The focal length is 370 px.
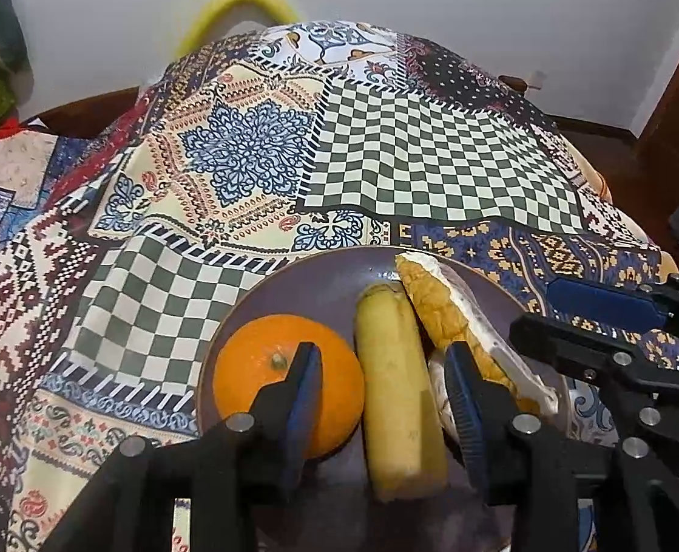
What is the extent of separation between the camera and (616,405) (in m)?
0.08

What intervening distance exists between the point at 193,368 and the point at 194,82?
0.37 metres

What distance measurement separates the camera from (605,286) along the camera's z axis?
0.13 meters

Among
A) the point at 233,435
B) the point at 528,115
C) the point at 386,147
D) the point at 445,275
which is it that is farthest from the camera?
the point at 528,115

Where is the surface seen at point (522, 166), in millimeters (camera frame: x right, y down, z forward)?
(180, -109, 328)

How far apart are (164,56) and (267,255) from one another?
1225 mm

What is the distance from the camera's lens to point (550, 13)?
1041 millimetres

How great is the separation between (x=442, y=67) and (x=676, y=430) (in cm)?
49.5

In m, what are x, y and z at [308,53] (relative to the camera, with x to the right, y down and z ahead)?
(-0.043, -0.259, 0.382)

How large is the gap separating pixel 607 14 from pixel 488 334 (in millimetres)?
1794

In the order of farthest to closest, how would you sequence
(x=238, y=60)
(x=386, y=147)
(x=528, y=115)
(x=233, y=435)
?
1. (x=528, y=115)
2. (x=238, y=60)
3. (x=386, y=147)
4. (x=233, y=435)

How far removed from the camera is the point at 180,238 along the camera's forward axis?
23.7 cm

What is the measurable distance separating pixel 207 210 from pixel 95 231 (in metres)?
0.09

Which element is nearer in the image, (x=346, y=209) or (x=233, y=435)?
(x=233, y=435)

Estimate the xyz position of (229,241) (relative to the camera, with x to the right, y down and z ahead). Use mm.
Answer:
(-78, -24, 255)

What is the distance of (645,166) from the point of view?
4.847 feet

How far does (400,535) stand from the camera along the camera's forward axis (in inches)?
5.37

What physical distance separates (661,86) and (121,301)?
2355 millimetres

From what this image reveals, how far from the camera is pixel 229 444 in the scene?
0.241 feet

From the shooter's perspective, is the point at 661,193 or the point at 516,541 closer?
the point at 516,541

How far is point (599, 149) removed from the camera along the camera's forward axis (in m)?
1.53

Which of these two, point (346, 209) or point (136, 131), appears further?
point (136, 131)

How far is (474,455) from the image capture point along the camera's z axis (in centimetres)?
7.4
